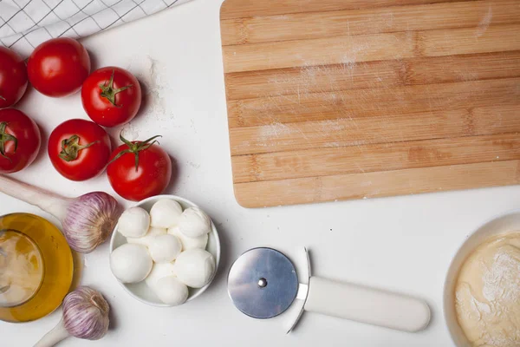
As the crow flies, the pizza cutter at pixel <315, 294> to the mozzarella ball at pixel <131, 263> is 182 millimetres.
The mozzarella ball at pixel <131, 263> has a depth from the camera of 769 millimetres.
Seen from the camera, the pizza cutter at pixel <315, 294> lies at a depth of 813 millimetres.
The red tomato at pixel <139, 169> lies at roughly 791 millimetres from the camera.
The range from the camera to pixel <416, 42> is 836 millimetres.
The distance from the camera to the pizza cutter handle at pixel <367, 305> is 812 millimetres.
